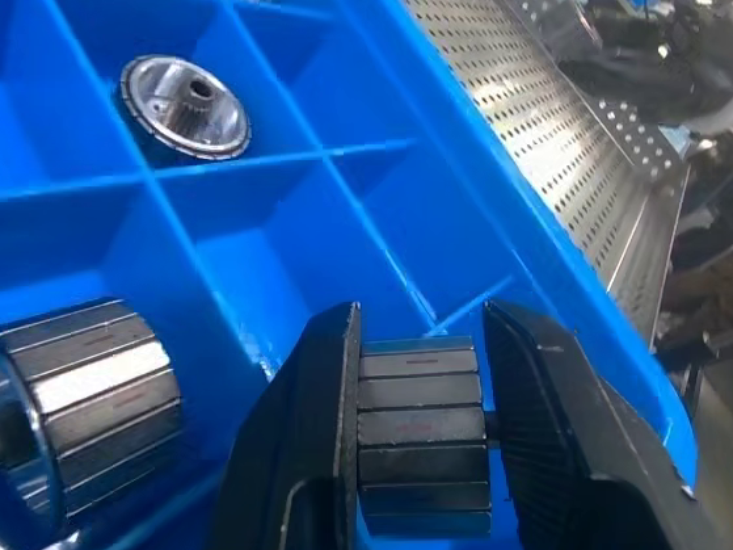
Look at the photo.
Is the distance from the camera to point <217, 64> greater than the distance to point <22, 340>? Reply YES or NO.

YES

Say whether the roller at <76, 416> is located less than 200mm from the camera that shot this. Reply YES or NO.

YES

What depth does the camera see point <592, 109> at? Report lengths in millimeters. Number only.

616

